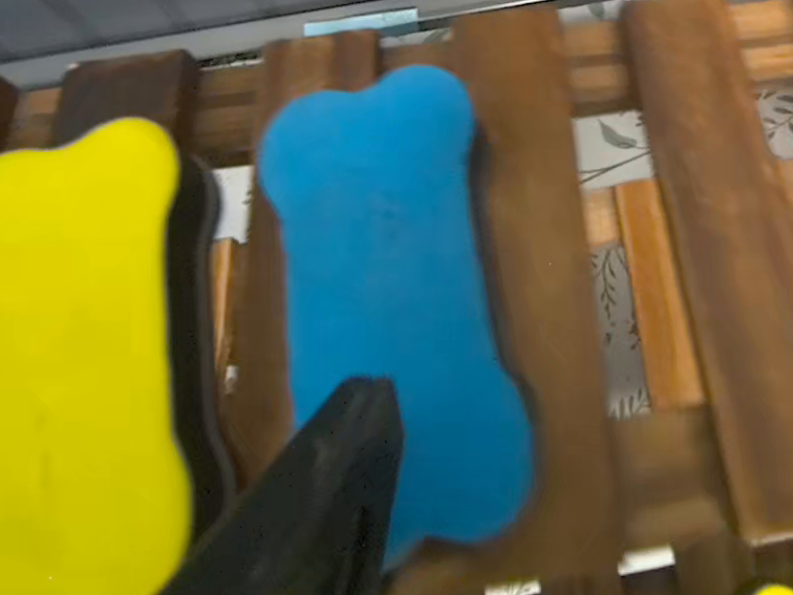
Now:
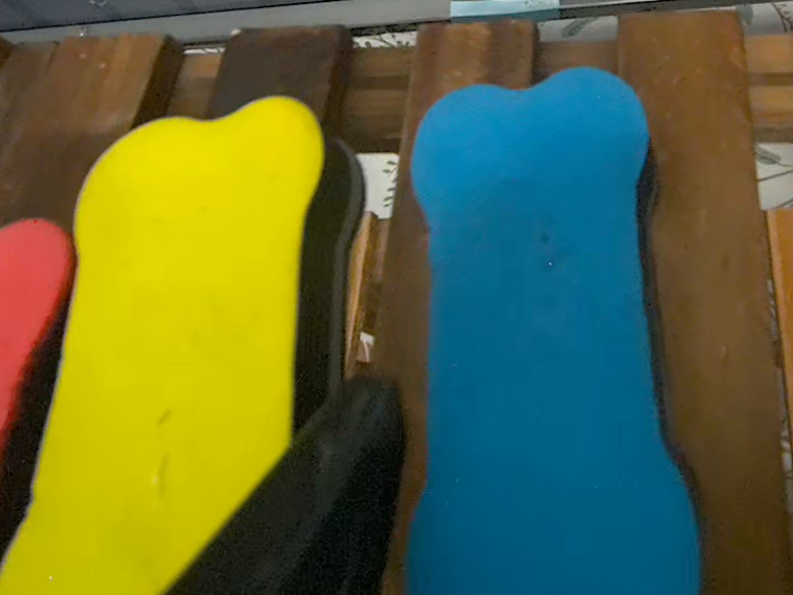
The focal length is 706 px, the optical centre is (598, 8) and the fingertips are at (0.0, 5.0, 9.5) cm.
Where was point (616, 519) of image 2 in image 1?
[457, 419]
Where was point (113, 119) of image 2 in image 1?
out of view
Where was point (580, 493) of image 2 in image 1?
[426, 405]
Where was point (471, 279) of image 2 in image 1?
[323, 257]
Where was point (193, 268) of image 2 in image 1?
[52, 284]
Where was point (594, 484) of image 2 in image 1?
[437, 396]
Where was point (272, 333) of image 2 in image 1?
[142, 330]
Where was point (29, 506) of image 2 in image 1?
out of view
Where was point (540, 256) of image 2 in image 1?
[385, 229]
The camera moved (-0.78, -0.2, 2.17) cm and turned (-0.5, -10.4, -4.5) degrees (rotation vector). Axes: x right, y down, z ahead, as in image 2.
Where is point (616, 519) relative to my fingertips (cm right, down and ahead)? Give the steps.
In image 1: (457, 419)
Lens distortion: small
Corrected for the turn = (457, 419) rotated by (0.5, 10.4, 4.5) degrees = (557, 394)
Shift in y = 394 - 519 = -125 px
Pixels from centre = 394 - 8 = 386 px
Depth = (focal length * move down - pixels from centre * move ahead) / shift = (706 * (-0.2) - 386 * 2.17) / (-125) = (-141.2 - 837.62) / (-125) = -978.82 / (-125) = 7.8 cm
Right of the camera ~ 0.2 cm
Down from the camera ~ 5.3 cm
From the fingertips = (right, down, depth) - fingertips = (0.2, 5.3, 7.8) - (0.0, 5.0, 9.5) = (0.2, 0.3, -1.7) cm
Between the fingers? yes
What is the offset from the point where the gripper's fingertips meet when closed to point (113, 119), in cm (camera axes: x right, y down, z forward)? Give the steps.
In image 1: out of view, so can't triangulate
Estimated depth ~ 14.3 cm
Right of the camera ~ -9.8 cm
Down from the camera ~ 2.1 cm
From the fingertips = (right, down, depth) - fingertips = (-9.8, 2.1, 14.3) - (0.0, 5.0, 9.5) = (-9.8, -2.9, 4.8) cm
Between the fingers? no
